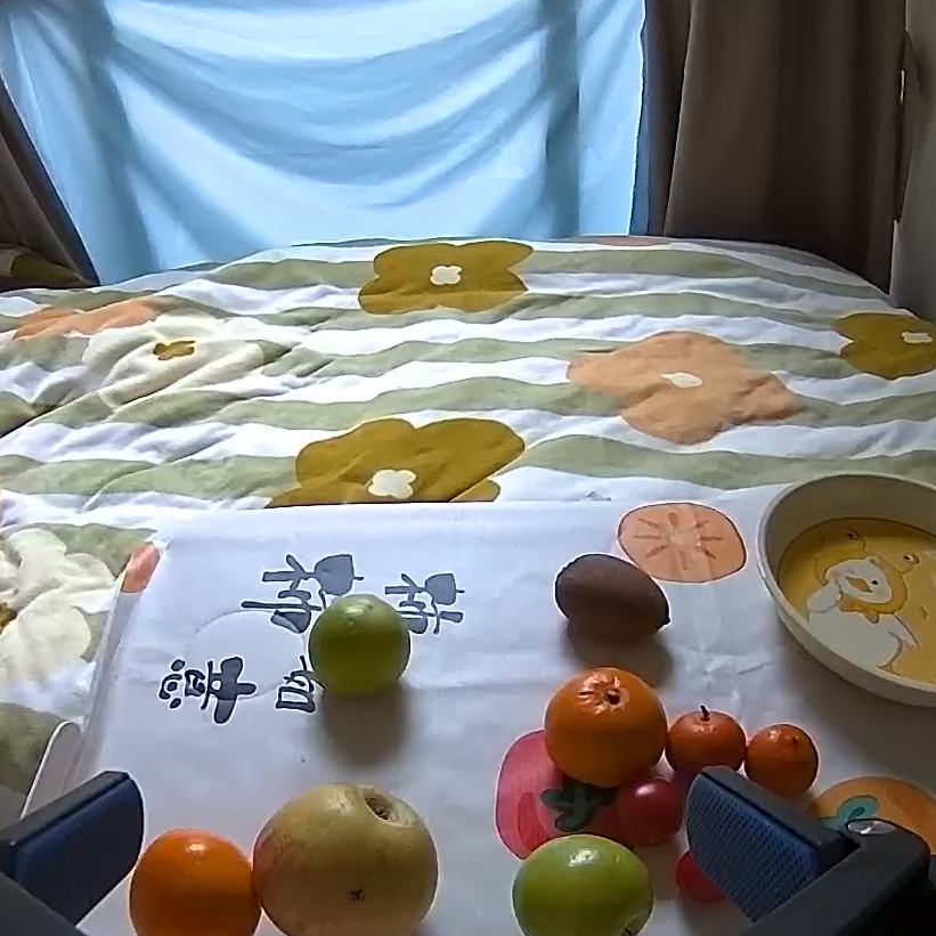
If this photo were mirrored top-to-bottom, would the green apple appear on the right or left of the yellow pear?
right
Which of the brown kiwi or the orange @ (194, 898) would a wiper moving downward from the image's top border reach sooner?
the brown kiwi
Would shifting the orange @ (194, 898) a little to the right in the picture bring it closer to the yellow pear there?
yes
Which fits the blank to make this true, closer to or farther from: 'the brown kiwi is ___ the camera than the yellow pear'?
farther from
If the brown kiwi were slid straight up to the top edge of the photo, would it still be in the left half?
no
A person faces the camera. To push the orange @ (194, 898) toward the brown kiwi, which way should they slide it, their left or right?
left
